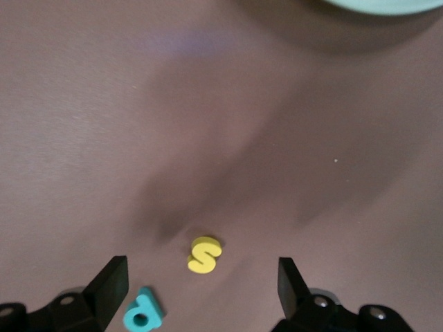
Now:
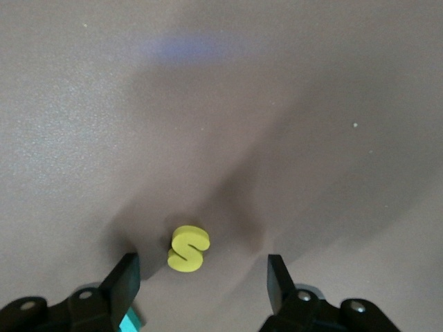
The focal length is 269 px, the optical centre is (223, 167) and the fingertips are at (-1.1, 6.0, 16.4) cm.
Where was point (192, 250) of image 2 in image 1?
[208, 256]
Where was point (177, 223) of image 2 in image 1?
[196, 234]
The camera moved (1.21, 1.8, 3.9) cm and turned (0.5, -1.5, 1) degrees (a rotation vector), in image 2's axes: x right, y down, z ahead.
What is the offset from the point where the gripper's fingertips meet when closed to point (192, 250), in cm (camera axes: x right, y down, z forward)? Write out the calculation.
Match in image 1: (208, 256)
Lens distortion: small
With the camera's turn undone = (208, 256) rotated by (-0.5, 1.5, -1) degrees = (217, 259)
Parallax in x = 217 - 192 = 25 px
Pixels from centre = 217 - 223 = -6 px
Depth = (focal length * move right - pixels from centre * move ahead) / parallax = (269 * 1.21 - (-6) * 3.9) / 25 = (325.49 - (-23.4)) / 25 = 348.89 / 25 = 14.0 cm
Right of the camera = (x - centre x) * depth / focal length = (192 - 223) * 14.0 / 269 = -1.6 cm
Down from the camera = (y - centre y) * depth / focal length = (250 - 167) * 14.0 / 269 = 4.3 cm
From the fingertips = (right, down, depth) - fingertips = (-1.6, 4.3, 14.0) - (-1.1, 6.0, 16.4) = (-0.5, -1.7, -2.4) cm
Is that point where the fingertips would close? no
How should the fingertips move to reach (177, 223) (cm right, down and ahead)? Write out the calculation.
Match in image 1: (196, 234)
Lens distortion: small
With the camera's turn undone = (196, 234) rotated by (-0.5, 1.5, -1) degrees = (204, 237)
Parallax in x = 204 - 177 = 27 px
Pixels from centre = 204 - 223 = -19 px
Depth = (focal length * move right - pixels from centre * move ahead) / parallax = (269 * 1.21 - (-19) * 3.9) / 27 = (325.49 - (-74.1)) / 27 = 399.59 / 27 = 14.8 cm
Right of the camera = (x - centre x) * depth / focal length = (177 - 223) * 14.8 / 269 = -2.5 cm
Down from the camera = (y - centre y) * depth / focal length = (223 - 167) * 14.8 / 269 = 3.1 cm
From the fingertips = (right, down, depth) - fingertips = (-2.5, 3.1, 14.8) - (-1.1, 6.0, 16.4) = (-1.4, -2.9, -1.6) cm
Is that point where the fingertips would close? no
